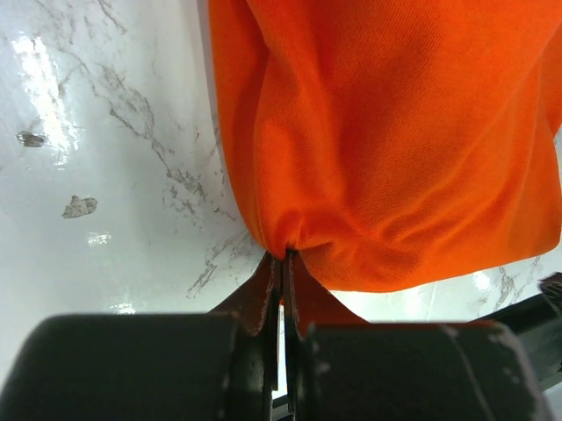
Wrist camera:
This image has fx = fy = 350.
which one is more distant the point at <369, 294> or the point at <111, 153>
The point at <369, 294>
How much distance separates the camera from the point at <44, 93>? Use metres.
0.097 m
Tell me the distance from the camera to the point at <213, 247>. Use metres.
0.139 m
